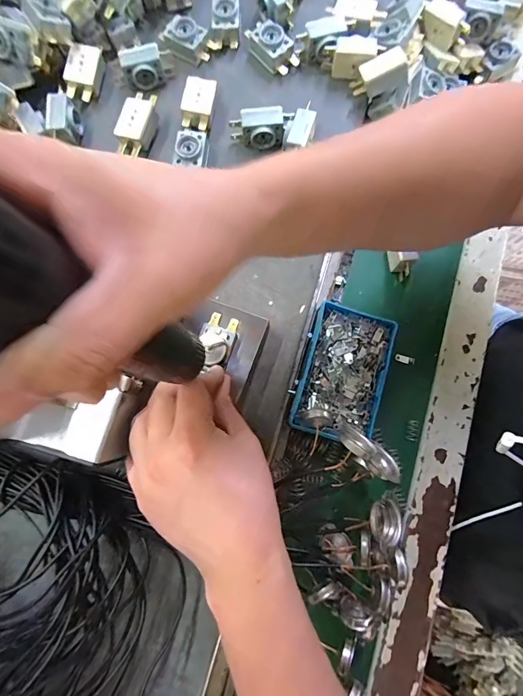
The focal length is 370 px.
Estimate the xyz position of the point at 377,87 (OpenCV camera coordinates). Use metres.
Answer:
(0.107, -0.240, 0.343)

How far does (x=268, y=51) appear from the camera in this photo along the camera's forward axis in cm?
35.0

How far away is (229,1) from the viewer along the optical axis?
0.355 metres

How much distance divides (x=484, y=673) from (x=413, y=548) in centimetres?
64.5

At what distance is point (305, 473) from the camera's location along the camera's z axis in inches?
12.88

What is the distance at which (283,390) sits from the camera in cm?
31.7

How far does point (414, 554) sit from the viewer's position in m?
0.314

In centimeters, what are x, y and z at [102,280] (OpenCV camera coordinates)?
(-4.5, -1.9, 10.5)

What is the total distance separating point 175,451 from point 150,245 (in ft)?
0.443

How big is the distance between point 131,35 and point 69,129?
0.390 ft

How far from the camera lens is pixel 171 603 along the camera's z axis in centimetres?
28.5

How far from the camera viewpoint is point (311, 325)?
33.1cm

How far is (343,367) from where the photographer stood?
13.02 inches

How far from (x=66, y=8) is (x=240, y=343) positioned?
34.1 centimetres

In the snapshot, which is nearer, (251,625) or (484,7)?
(251,625)

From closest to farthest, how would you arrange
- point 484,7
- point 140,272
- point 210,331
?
1. point 140,272
2. point 210,331
3. point 484,7

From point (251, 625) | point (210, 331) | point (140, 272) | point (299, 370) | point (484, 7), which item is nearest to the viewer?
point (140, 272)

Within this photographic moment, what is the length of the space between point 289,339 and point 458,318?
16.7 cm

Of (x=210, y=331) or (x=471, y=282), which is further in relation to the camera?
(x=471, y=282)

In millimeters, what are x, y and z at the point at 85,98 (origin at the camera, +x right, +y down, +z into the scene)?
(-170, -241, 359)

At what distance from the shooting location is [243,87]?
0.366m

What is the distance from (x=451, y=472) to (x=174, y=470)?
24.8 cm
